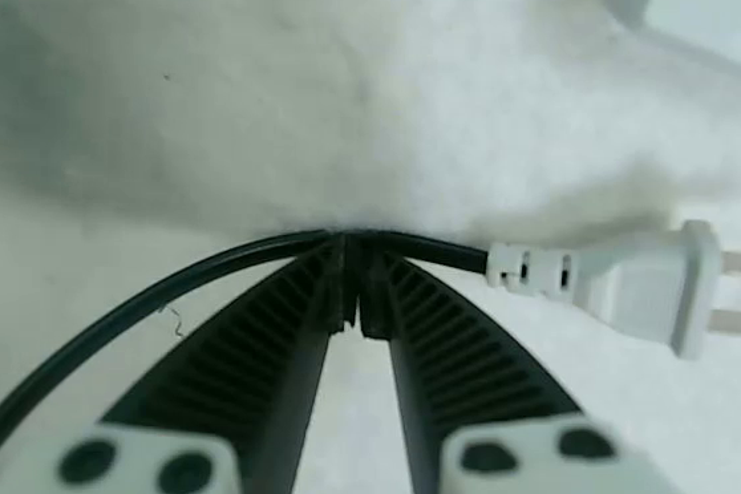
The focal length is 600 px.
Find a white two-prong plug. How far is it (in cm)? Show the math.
Pixel: (643, 282)
Edge pixels: (625, 333), (663, 231)
Size in pixels = sqrt((663 - 625)^2 + (333 - 231)^2) = 109 px
Actual size: about 2.4 cm
Distance = focal length * actual size / size in pixels = 600 * 2.4 / 109 = 13.2 cm
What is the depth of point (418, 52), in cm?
12.4
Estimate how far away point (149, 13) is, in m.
0.121
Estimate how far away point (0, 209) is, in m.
0.141
